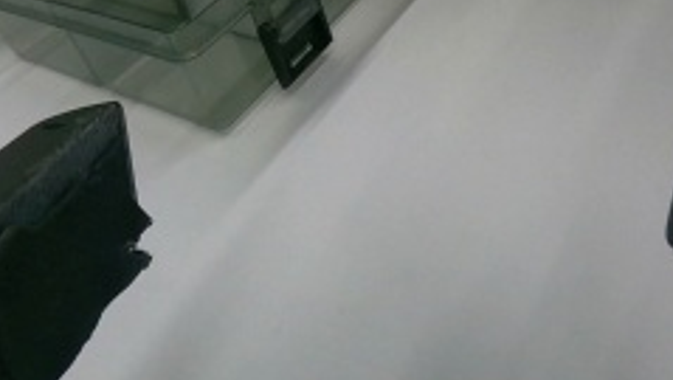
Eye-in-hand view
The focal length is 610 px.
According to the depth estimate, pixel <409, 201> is 6.7 inches from the camera.
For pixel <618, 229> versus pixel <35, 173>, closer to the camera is pixel <35, 173>.
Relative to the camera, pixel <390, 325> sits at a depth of 5.8 inches.
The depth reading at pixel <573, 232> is 6.0 inches.
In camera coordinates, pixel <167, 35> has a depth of 6.7 inches.
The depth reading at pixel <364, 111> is 7.8 inches.
